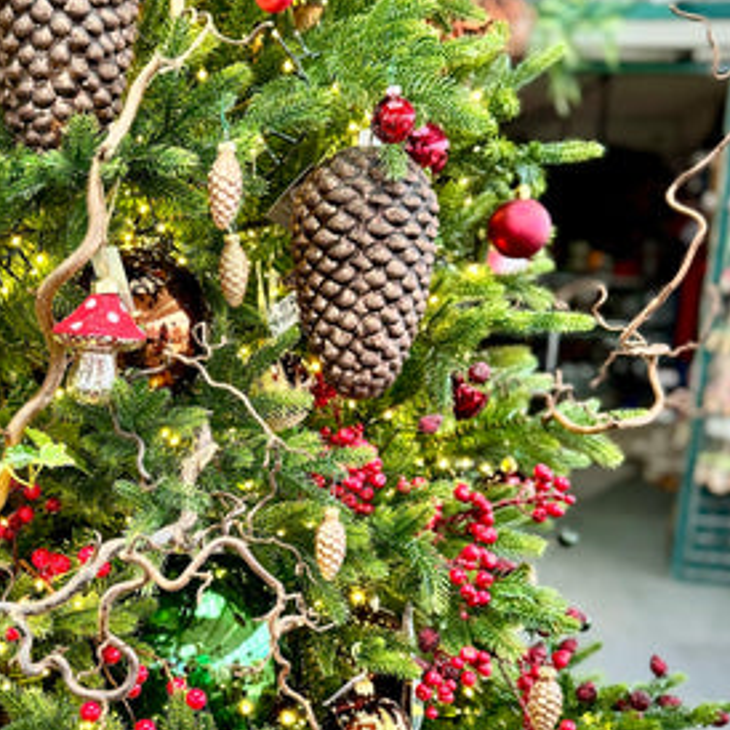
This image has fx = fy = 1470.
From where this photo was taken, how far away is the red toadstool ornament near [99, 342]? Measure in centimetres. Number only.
106.1

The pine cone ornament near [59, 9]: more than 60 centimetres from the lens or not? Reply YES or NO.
YES

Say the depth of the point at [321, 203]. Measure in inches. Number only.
49.5

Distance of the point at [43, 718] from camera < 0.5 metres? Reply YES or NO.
NO

